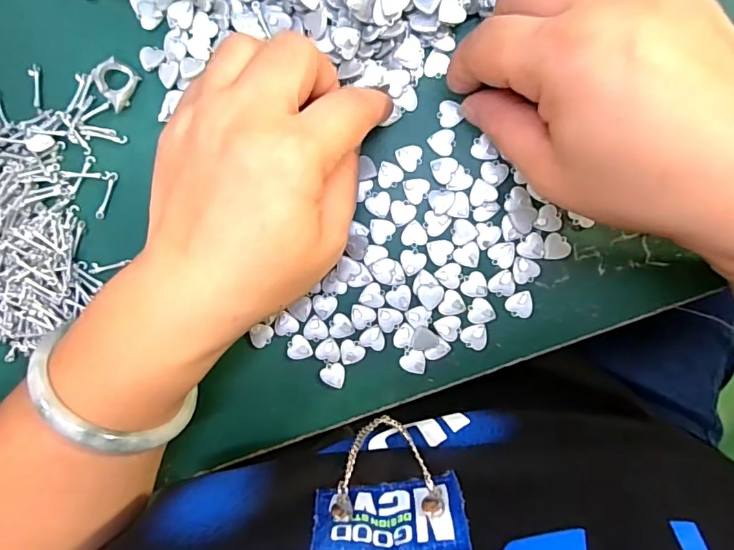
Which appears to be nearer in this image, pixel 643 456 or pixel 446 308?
pixel 643 456

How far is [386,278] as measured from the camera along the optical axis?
240 millimetres

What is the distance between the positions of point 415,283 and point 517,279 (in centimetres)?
4.6

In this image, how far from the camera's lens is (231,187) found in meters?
0.167

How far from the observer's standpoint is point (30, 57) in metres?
0.243

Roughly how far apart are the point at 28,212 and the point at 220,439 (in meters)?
0.152

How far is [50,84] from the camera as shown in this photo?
24.4cm

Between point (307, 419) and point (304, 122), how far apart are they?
150 millimetres

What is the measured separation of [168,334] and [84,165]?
0.410ft

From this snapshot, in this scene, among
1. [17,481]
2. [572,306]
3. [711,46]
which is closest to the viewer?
[711,46]

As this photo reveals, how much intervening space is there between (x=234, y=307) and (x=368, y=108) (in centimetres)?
9.0

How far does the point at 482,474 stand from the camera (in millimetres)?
183

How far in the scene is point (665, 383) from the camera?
349 mm

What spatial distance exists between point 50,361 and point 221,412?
0.089 meters

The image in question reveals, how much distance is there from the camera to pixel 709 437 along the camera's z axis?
0.368 meters

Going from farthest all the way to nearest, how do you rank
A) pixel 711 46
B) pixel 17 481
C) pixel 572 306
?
pixel 572 306, pixel 17 481, pixel 711 46

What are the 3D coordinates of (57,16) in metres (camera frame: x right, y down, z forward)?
(-0.155, -0.129, 0.240)

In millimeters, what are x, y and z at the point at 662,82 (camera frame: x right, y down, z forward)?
(84, -55, 148)

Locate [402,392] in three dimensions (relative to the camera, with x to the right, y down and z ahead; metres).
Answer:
(0.017, 0.057, 0.246)

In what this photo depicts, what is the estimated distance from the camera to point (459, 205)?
0.235 metres

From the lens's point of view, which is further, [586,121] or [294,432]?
[294,432]

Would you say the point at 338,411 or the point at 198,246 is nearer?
the point at 198,246

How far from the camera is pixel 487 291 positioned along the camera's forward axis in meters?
0.238
